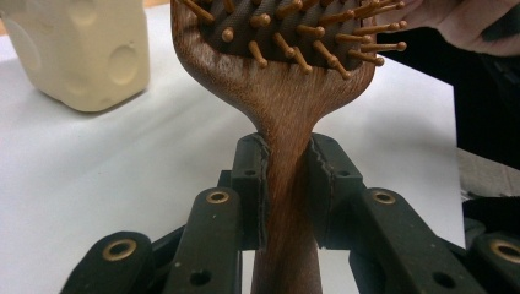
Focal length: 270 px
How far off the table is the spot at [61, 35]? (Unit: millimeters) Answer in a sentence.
Measured up from the table, the spot at [61, 35] is at 73 mm.
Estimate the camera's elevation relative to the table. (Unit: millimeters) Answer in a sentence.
The camera is 169 mm above the table.
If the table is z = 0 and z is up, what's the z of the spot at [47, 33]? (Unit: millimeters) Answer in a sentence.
Relative to the table, the height of the spot at [47, 33] is 71 mm.
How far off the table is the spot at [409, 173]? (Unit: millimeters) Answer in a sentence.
Relative to the table, the height of the spot at [409, 173] is 0 mm.
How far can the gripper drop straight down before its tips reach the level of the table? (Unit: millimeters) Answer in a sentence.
The fingertips are 89 mm off the table.
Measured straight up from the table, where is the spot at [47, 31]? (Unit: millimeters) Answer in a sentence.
The spot at [47, 31] is 73 mm above the table.
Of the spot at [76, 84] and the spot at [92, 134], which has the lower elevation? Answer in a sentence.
The one that's lower is the spot at [92, 134].
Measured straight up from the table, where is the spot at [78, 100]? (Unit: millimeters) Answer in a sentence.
Measured up from the table, the spot at [78, 100] is at 18 mm.
